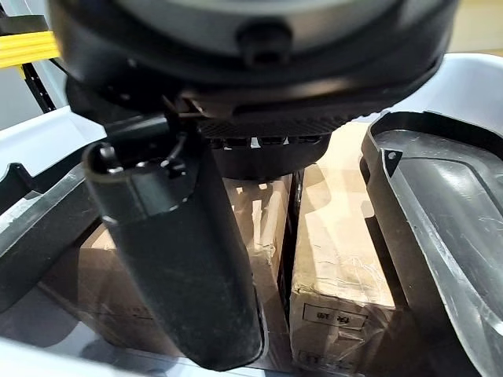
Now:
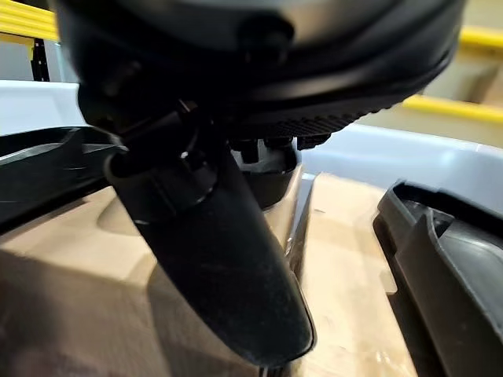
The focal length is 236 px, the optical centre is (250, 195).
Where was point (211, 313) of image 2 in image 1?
on the gripper
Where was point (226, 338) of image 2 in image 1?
on the gripper
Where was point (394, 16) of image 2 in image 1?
on the gripper
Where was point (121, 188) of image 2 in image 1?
on the gripper
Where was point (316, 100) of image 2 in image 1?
on the gripper
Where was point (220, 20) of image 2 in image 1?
on the gripper
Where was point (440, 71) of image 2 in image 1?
on the gripper
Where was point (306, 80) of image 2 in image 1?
on the gripper
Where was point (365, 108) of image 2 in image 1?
on the gripper
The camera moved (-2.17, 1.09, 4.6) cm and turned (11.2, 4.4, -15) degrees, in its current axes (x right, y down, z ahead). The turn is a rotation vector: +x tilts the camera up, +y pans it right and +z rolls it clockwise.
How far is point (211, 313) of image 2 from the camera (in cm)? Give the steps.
In image 1: it moves with the camera, so can't triangulate
Depth ≈ 6.6 cm
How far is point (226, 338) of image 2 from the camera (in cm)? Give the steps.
In image 1: it moves with the camera, so can't triangulate
Depth ≈ 7.1 cm
